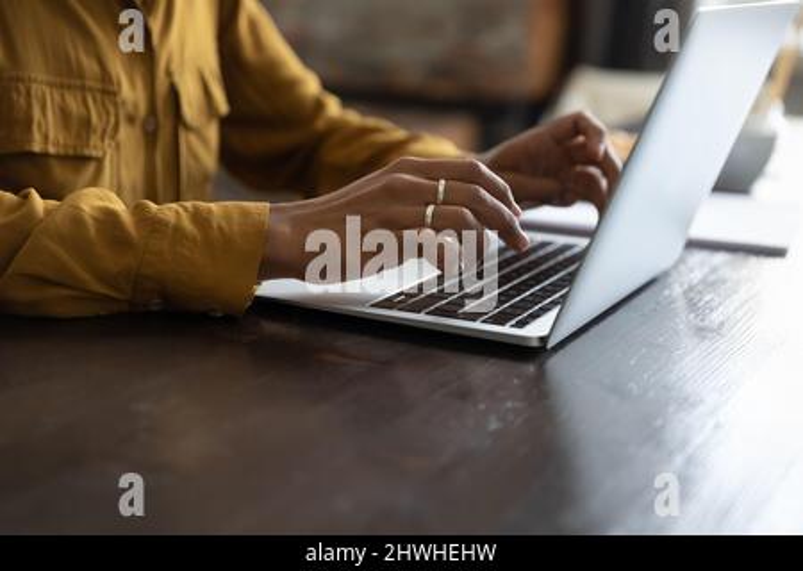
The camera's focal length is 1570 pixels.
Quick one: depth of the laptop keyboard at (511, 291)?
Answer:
~1.187 m
